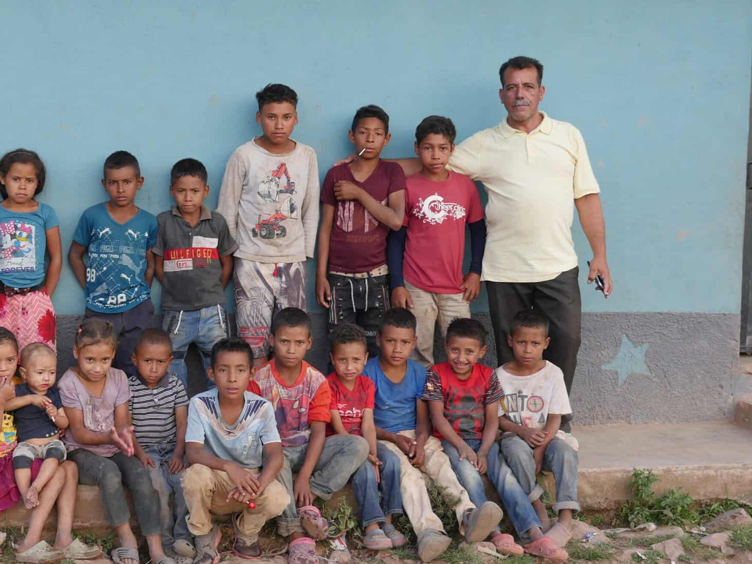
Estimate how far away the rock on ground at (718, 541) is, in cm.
368.6
